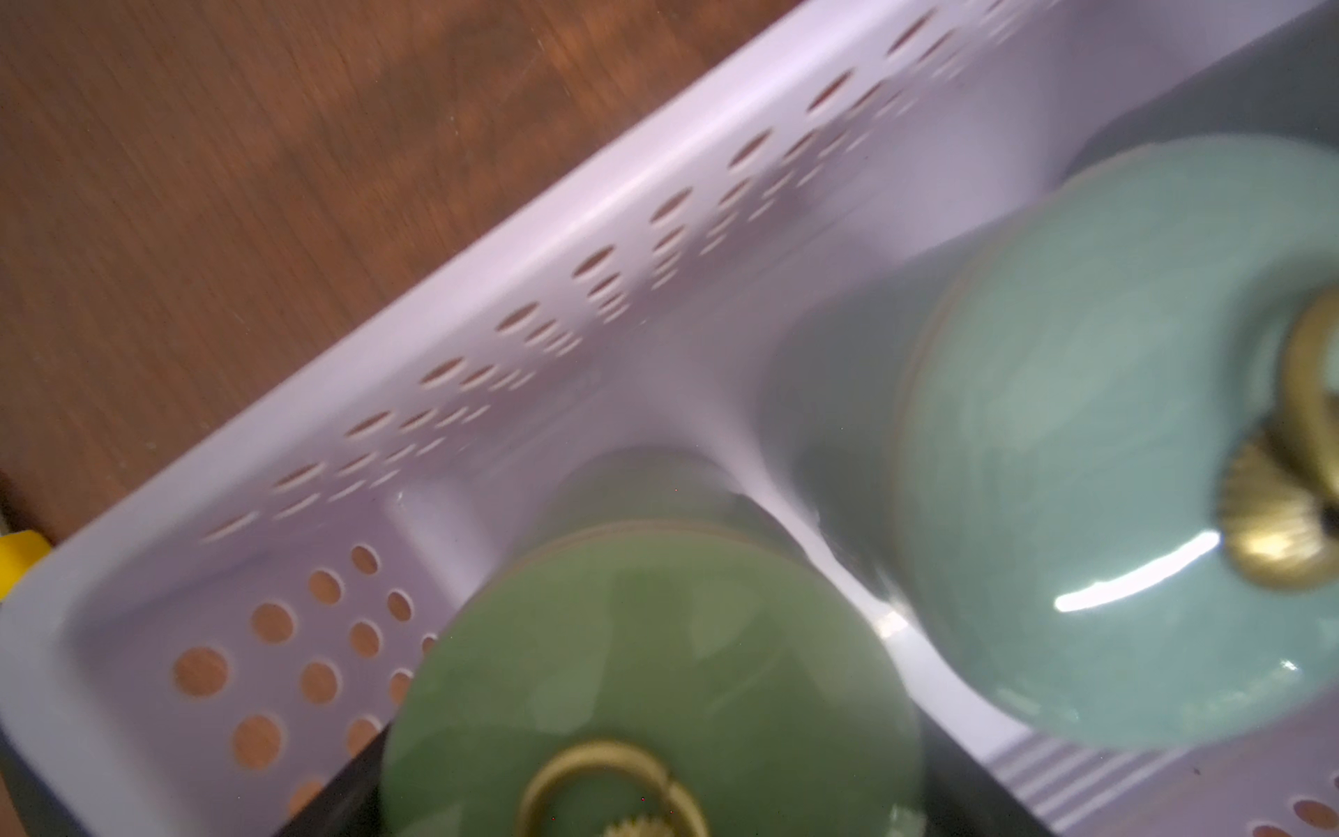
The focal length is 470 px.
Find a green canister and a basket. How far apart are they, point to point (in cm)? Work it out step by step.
Green canister: pixel (1048, 423), depth ≈ 5.8 cm
Basket: pixel (216, 637), depth ≈ 8.9 cm
Gap across the image ≈ 13.7 cm
Depth gap = 8.9 - 5.8 = 3.1 cm
Total distance = √(gap across the image² + depth gap²) = √(13.7² + 3.1²) = 14.0 cm
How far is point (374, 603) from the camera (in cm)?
12.8
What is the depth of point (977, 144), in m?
0.139
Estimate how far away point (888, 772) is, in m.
0.060
